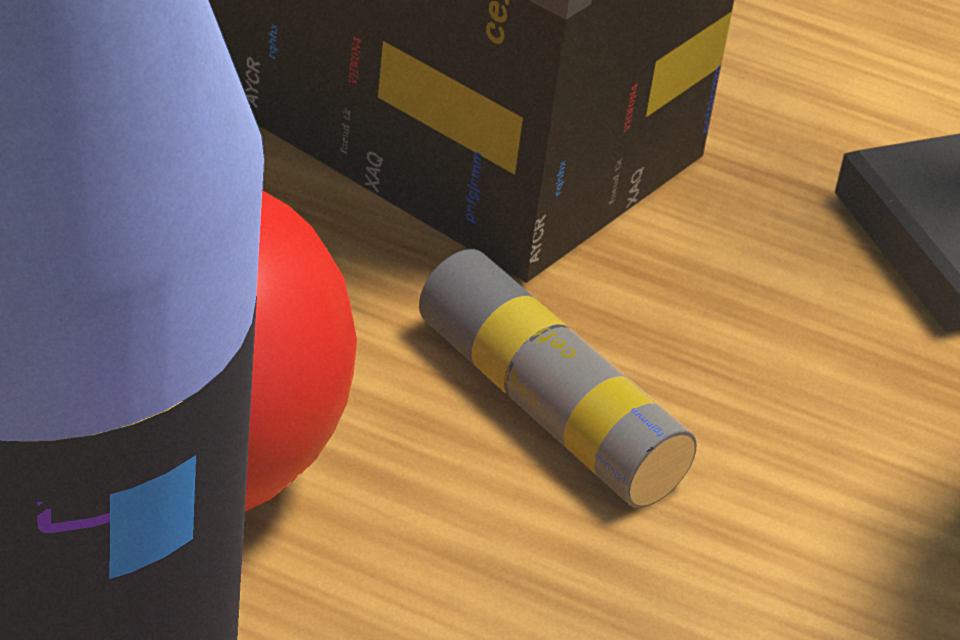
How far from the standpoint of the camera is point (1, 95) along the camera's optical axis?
276mm

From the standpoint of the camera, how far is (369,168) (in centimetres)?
53.2

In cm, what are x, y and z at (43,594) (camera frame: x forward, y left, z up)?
(31.8, 5.7, -3.6)

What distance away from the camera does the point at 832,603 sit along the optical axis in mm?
454

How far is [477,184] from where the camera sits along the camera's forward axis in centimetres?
51.2

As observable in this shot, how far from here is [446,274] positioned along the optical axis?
0.490 meters

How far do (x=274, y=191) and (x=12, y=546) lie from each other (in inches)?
9.02

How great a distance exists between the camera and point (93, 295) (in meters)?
0.288

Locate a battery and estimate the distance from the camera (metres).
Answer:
(558, 378), 0.470 metres

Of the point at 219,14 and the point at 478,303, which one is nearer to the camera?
the point at 478,303

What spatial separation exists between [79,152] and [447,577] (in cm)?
18.5

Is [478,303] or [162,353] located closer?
[162,353]

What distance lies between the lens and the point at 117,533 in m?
0.315

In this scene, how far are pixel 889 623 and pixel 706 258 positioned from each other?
0.109 m

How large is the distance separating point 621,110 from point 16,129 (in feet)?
0.819

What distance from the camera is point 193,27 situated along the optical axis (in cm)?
29.0

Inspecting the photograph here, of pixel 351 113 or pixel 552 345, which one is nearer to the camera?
pixel 552 345

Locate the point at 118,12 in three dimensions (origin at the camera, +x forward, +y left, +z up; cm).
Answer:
(27.8, 4.1, 3.5)
